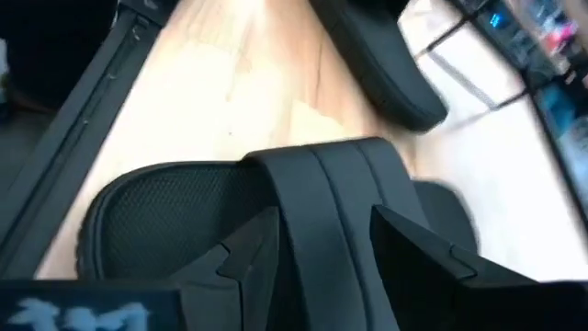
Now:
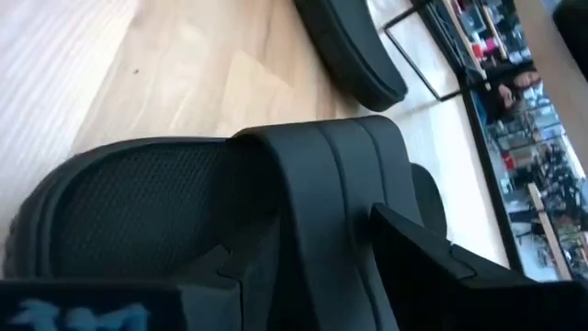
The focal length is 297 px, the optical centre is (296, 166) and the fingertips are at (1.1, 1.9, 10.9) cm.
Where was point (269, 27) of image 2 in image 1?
[319, 78]
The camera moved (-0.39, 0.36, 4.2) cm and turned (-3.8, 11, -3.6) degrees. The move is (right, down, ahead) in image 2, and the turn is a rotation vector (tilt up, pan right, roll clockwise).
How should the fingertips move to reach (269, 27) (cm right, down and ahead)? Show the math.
Match in image 1: (319, 78)
Lens distortion: small
Without the rotation = (319, 78) rotated by (3.8, -11, 3.6) degrees = (268, 56)
Disparity in y = 56 − 27 = 29 px
Pixels from centre = 56 − 166 = -110 px
Depth = (focal length × move down − pixels from centre × move ahead) / disparity = (297 × 0.36 − (-110) × 4.2) / 29 = (106.92 − (-462)) / 29 = 568.92 / 29 = 19.6 cm
Right of the camera = (x − centre x) × depth / focal length = (269 − 296) × 19.6 / 297 = -1.8 cm
Down from the camera = (y − centre y) × depth / focal length = (27 − 166) × 19.6 / 297 = -9.2 cm
Offset = (right, down, depth) − fingertips = (-1.8, -9.2, 19.6) − (1.1, 1.9, 10.9) = (-2.9, -11.1, 8.7) cm
Between the fingers? no
